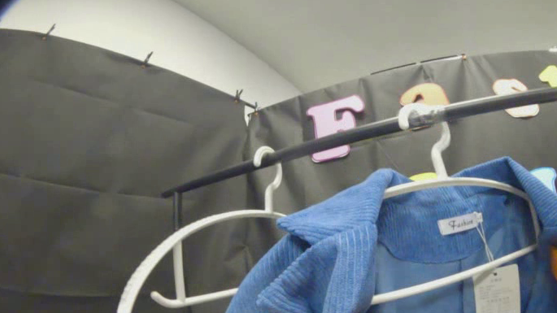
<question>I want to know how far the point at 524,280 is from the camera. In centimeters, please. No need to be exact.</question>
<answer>Roughly 15 cm.</answer>
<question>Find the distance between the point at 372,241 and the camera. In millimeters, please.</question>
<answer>136 mm.</answer>
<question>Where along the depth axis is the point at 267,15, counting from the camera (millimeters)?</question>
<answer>Maybe 2086 mm.</answer>
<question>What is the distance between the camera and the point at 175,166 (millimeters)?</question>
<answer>The camera is 1052 mm from the point at 175,166.</answer>
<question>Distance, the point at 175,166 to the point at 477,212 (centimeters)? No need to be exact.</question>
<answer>I get 107 cm.</answer>
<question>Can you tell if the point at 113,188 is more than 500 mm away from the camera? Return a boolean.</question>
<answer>True</answer>
